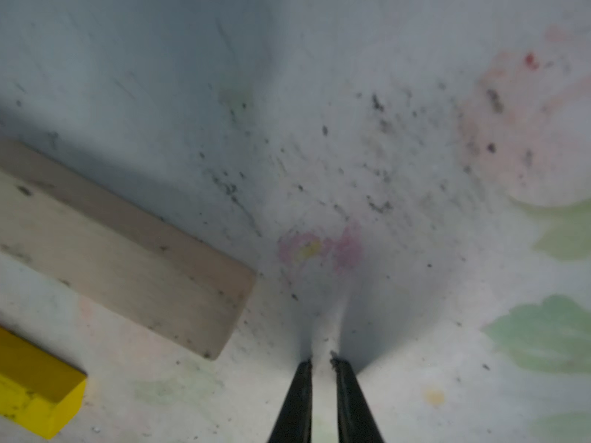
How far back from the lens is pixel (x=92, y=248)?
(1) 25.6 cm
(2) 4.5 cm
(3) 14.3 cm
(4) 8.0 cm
4
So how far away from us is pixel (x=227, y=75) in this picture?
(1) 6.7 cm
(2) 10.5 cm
1
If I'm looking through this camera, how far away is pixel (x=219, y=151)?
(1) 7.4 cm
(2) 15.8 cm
1
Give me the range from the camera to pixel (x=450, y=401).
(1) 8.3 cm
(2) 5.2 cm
1
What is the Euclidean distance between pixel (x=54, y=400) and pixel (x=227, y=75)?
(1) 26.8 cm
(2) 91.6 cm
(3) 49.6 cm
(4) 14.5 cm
4
